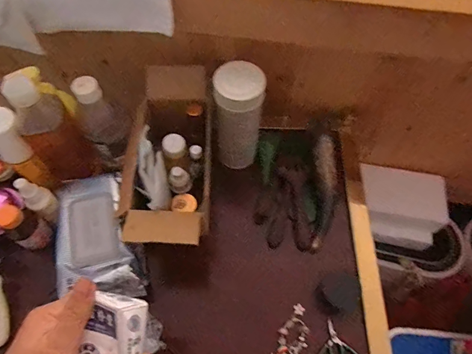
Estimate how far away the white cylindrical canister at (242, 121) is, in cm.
51.9
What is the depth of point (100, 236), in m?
0.473
